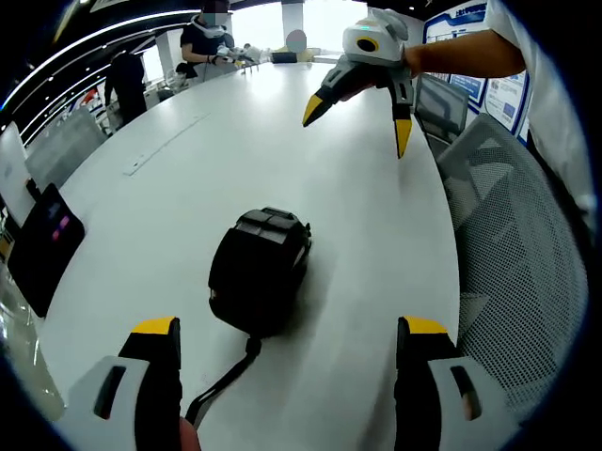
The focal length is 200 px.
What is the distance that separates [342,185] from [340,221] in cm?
6.3

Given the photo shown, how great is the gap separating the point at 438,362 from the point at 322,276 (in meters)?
0.157

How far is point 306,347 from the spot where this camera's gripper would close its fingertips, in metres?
0.052

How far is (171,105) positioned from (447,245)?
106.7 cm

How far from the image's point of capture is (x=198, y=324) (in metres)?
0.156

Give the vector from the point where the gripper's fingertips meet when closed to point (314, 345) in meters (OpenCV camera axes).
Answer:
(0.013, 0.040, 0.032)

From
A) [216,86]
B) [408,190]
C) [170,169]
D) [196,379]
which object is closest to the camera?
[196,379]

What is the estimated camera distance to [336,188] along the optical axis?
257mm

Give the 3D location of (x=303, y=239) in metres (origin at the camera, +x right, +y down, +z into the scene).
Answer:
(0.005, 0.007, 0.129)

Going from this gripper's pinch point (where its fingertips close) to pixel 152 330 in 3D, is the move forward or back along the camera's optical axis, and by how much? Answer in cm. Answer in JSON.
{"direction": "back", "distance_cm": 4.5}

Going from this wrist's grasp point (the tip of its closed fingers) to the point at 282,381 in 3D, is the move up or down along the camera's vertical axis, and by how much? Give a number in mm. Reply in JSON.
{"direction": "down", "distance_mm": 66}

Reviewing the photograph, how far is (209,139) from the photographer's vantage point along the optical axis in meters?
0.364

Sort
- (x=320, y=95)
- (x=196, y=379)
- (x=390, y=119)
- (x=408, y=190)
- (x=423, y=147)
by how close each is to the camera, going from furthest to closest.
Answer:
(x=390, y=119)
(x=423, y=147)
(x=408, y=190)
(x=320, y=95)
(x=196, y=379)

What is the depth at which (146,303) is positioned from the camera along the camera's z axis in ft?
0.535

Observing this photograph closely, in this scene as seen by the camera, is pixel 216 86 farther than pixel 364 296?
Yes

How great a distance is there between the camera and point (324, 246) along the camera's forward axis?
0.674 feet

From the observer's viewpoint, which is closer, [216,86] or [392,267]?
[392,267]

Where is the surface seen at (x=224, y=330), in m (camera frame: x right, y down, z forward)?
(-0.063, 0.091, 0.154)

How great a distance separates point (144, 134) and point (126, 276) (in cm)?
54.3

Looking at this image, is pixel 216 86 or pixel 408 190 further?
pixel 216 86

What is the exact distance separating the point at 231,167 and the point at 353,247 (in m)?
0.218

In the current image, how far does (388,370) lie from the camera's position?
0.128 meters

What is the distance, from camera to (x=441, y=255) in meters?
0.192

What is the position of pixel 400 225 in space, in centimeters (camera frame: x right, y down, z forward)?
(12.8, -0.5, 21.9)

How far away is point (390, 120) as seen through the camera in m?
0.430

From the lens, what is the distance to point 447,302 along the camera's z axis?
158mm

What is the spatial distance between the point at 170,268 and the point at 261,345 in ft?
0.433
